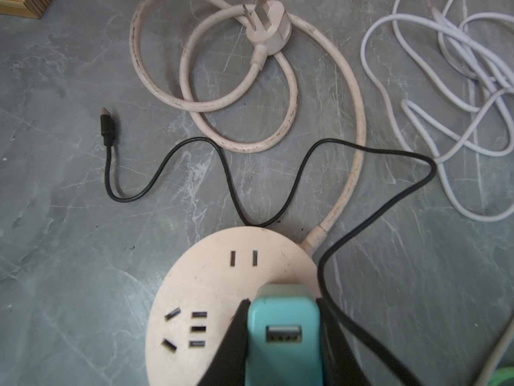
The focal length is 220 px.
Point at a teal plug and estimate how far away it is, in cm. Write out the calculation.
Position in the image: (284, 359)
Endpoints: (249, 335), (319, 335)
Span in pixels = 319 - 249 = 70 px
Physical span ≈ 2.4 cm
Depth = focal length × physical span / span in pixels = 220 × 2.4 / 70 = 7.5 cm
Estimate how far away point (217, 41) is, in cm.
20.2
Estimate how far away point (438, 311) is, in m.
0.143
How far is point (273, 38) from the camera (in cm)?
17.1
